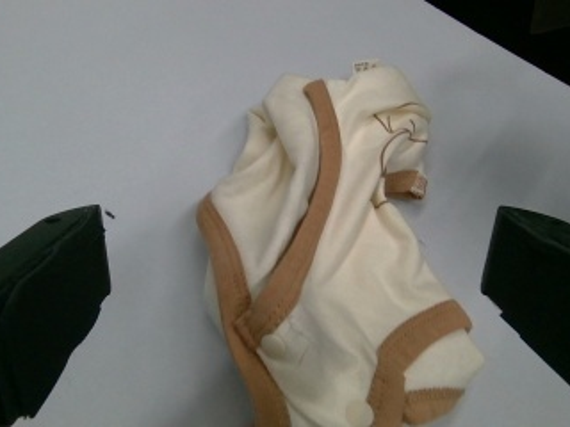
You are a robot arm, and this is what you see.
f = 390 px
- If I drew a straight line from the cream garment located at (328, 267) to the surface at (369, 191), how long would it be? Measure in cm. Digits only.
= 4.7
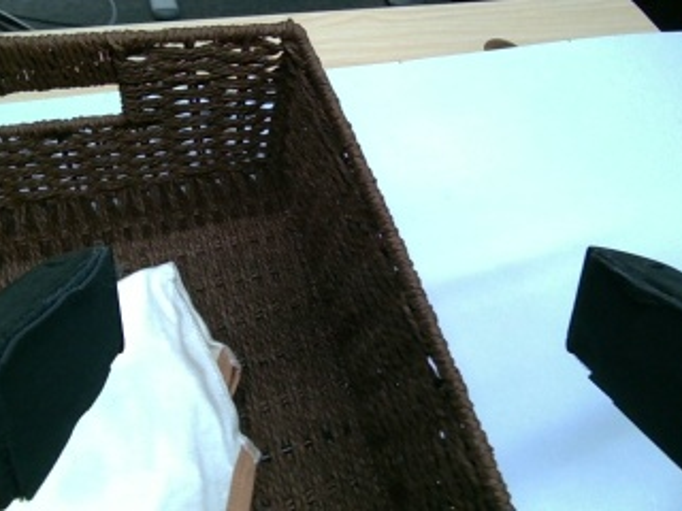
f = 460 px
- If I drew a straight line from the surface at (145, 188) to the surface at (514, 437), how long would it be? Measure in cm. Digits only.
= 28.3
